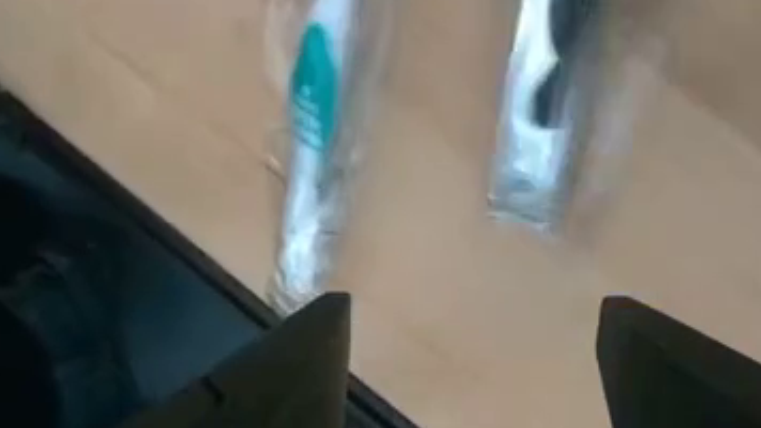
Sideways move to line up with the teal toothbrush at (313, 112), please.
Left 3.6 cm.
